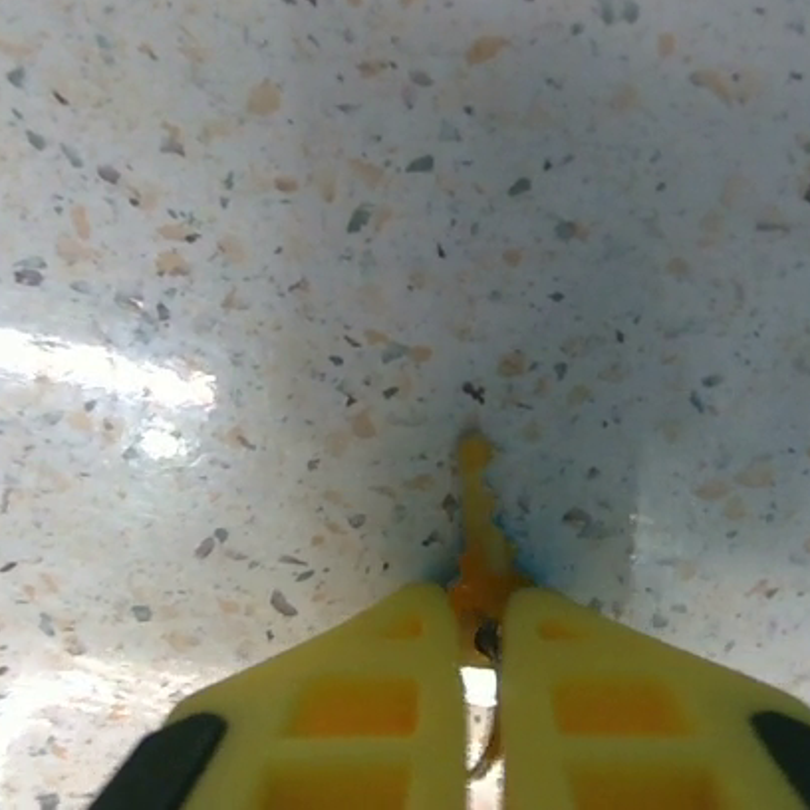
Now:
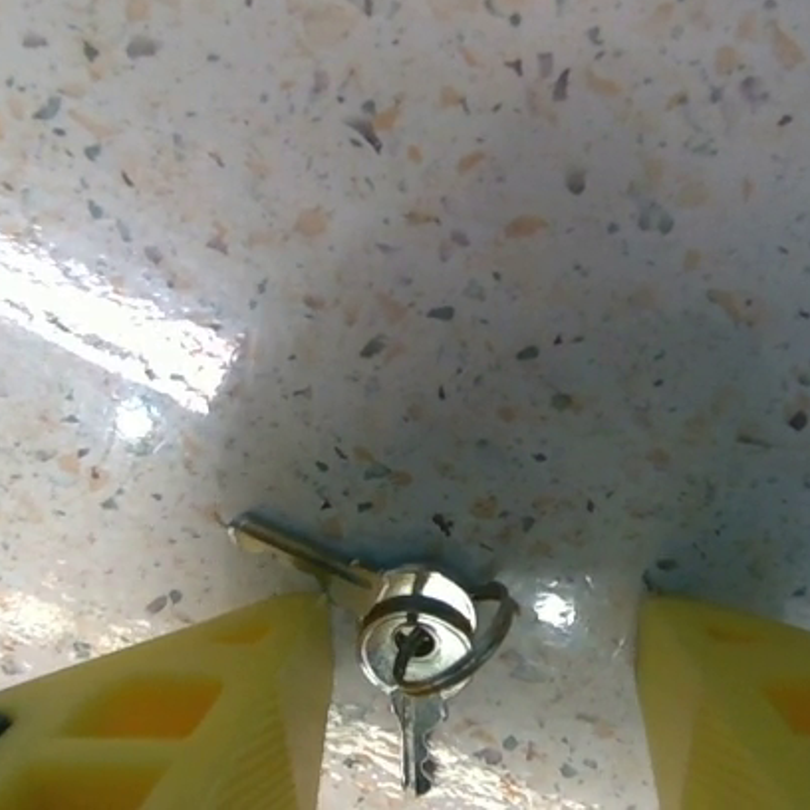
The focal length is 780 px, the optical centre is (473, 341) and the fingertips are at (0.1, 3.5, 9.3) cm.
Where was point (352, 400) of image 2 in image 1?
[350, 281]
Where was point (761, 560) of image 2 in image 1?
[807, 353]
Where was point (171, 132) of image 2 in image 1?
[93, 34]
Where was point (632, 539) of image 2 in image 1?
[670, 361]
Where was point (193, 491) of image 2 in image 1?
[211, 419]
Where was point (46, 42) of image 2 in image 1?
out of view
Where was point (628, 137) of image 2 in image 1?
out of view
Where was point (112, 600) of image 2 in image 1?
[159, 554]
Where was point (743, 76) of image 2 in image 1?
out of view
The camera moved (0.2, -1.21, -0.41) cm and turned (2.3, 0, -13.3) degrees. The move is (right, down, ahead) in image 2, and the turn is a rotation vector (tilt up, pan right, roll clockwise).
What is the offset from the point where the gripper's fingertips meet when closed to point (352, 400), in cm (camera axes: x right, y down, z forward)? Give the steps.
Match in image 1: (350, 281)
Lens distortion: small
With the camera's turn undone = (350, 281) rotated by (-2.3, 0, 13.3) degrees = (364, 286)
Parallax in y = 286 − 400 = -114 px
Pixels from centre = 286 − 341 = -55 px
Depth = (focal length × move down − pixels from centre × move ahead) / parallax = (780 × (-1.21) − (-55) × (-0.41)) / (-114) = (-943.8 − 22.55) / (-114) = -966.35 / (-114) = 8.5 cm
Right of the camera = (x − centre x) × depth / focal length = (352 − 473) × 8.5 / 780 = -1.3 cm
Down from the camera = (y − centre y) × depth / focal length = (400 − 341) × 8.5 / 780 = 0.6 cm
From the fingertips = (right, down, depth) − fingertips = (-1.3, 0.6, 8.5) − (0.1, 3.5, 9.3) = (-1.4, -2.9, -0.8) cm
Between the fingers? no
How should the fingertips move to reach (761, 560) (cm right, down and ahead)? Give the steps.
Match in image 1: (807, 353)
Lens distortion: small
With the camera's turn undone = (807, 353) rotated by (-2.3, 0, 13.3) degrees = (793, 461)
Parallax in y = 461 − 560 = -99 px
Pixels from centre = 461 − 341 = 120 px
Depth = (focal length × move down − pixels from centre × move ahead) / parallax = (780 × (-1.21) − 120 × (-0.41)) / (-99) = (-943.8 − (-49.2)) / (-99) = -894.6 / (-99) = 9.0 cm
Right of the camera = (x − centre x) × depth / focal length = (761 − 473) × 9.0 / 780 = 3.3 cm
Down from the camera = (y − centre y) × depth / focal length = (560 − 341) × 9.0 / 780 = 2.5 cm
From the fingertips = (right, down, depth) − fingertips = (3.3, 2.5, 9.0) − (0.1, 3.5, 9.3) = (3.2, -1.0, -0.3) cm
Between the fingers? maybe
